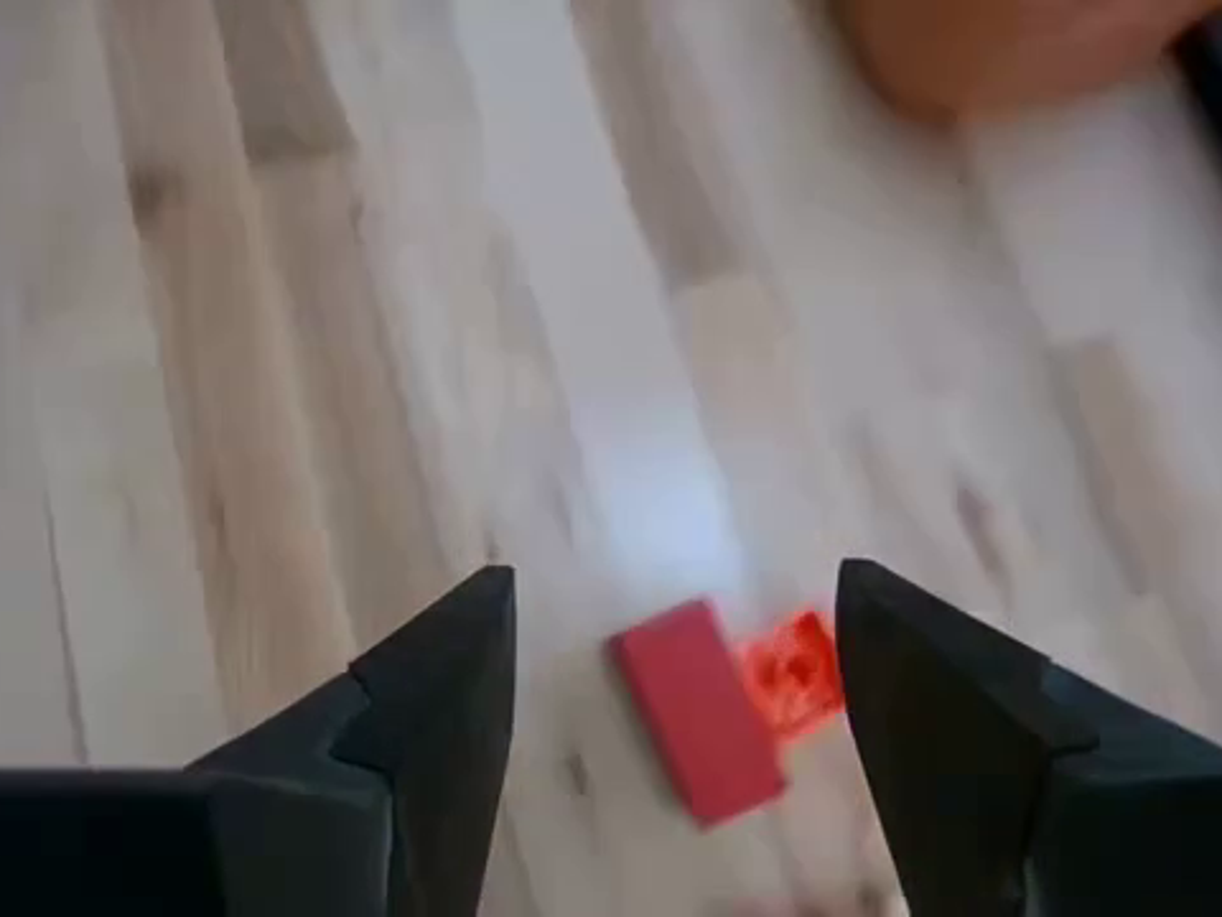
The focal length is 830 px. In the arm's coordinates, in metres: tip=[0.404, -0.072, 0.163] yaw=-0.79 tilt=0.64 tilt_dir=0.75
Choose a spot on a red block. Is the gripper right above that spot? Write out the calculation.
Red block: pixel (698, 714)
Spot straight below the gripper: (609, 665)
Offset right in the picture: about 0.024 m
Offset up in the picture: about -0.015 m
Picture right, in the arm's axes = (cos(yaw), sin(yaw)) = (cos(-0.79), sin(-0.79)) = (0.704, -0.710)
Picture up, in the arm's axes = (-sin(yaw), cos(yaw)) = (0.710, 0.704)
Move = offset right * picture right + offset up * picture up = 0.024 * (0.704, -0.710) + (-0.015) * (0.710, 0.704) = (0.006, -0.028) m
New position = tip + move = (0.404, -0.072) + (0.006, -0.028) = (0.410, -0.100) m
Distance to move = sqrt(0.006^2 + (-0.028)^2) = 0.029 m
Lined up (within 0.02 m)? 0.029 >= 0.02, so no
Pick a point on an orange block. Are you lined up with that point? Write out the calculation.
Orange block: pixel (798, 668)
Spot straight below the gripper: (609, 665)
Offset right in the picture: about 0.056 m
Offset up in the picture: about -0.002 m
Picture right, in the arm's axes = (cos(yaw), sin(yaw)) = (cos(-0.79), sin(-0.79)) = (0.704, -0.710)
Picture up, in the arm's axes = (-sin(yaw), cos(yaw)) = (0.710, 0.704)
Move = offset right * picture right + offset up * picture up = 0.056 * (0.704, -0.710) + (-0.002) * (0.710, 0.704) = (0.038, -0.041) m
New position = tip + move = (0.404, -0.072) + (0.038, -0.041) = (0.442, -0.113) m
Distance to move = sqrt(0.038^2 + (-0.041)^2) = 0.056 m
Lined up (within 0.02 m)? 0.056 >= 0.02, so no
